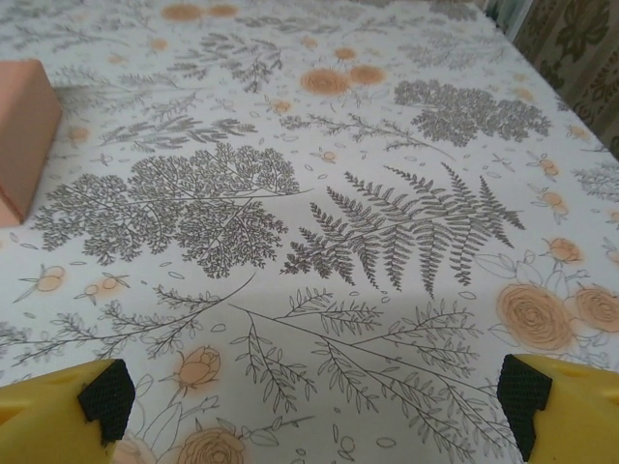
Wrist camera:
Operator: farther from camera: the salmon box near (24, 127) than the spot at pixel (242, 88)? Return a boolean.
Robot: false
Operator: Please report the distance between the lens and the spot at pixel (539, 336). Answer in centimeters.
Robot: 19.5
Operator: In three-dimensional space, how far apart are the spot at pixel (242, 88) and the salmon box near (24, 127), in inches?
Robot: 6.1
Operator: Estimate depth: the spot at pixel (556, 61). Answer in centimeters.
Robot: 42.7
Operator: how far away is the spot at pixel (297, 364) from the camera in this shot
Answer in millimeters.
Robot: 177
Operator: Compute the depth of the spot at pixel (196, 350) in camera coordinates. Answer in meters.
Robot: 0.178
